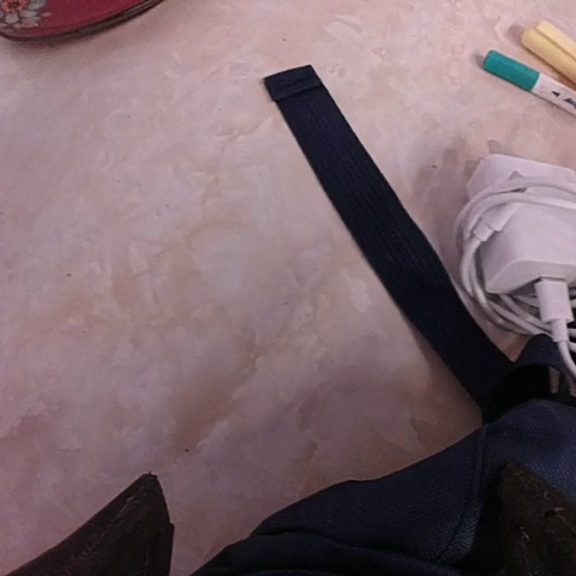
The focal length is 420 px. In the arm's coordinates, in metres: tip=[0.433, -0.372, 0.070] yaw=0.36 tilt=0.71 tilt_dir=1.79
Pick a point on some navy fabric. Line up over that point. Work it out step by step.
Navy fabric: at (407, 522)
Going straight down, the gripper lands at: (334, 497)
Error right in the image ≈ 0.015 m
Error up in the image ≈ -0.005 m
Image right, in the arm's axes = (cos(yaw), sin(yaw)) = (cos(0.36), sin(0.36)) = (0.936, 0.352)
Image up, in the arm's axes = (-sin(yaw), cos(yaw)) = (-0.352, 0.936)
Move = error right × image right + error up × image up = 0.015 × (0.936, 0.352) + (-0.005) × (-0.352, 0.936) = (0.016, 0.001) m
Target = tip + move = (0.433, -0.372) + (0.016, 0.001) = (0.449, -0.371) m
Distance to move = √(0.016² + 0.001²) = 0.016 m
Already lined up (within 0.02 m)? 0.016 < 0.02, so yes
